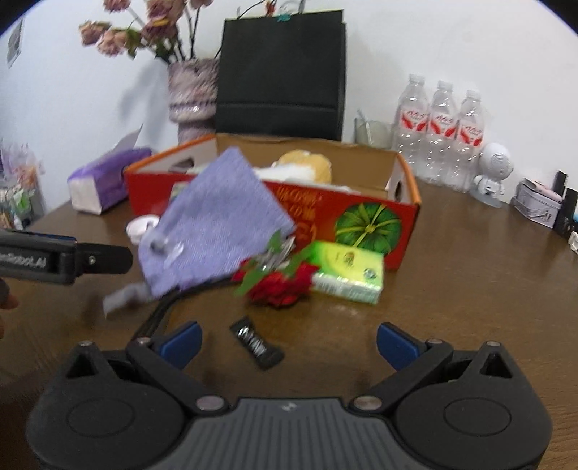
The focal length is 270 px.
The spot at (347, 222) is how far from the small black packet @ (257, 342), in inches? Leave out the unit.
5.1
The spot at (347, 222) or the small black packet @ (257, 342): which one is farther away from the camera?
spot at (347, 222)
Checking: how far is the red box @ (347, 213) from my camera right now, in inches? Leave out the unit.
8.9
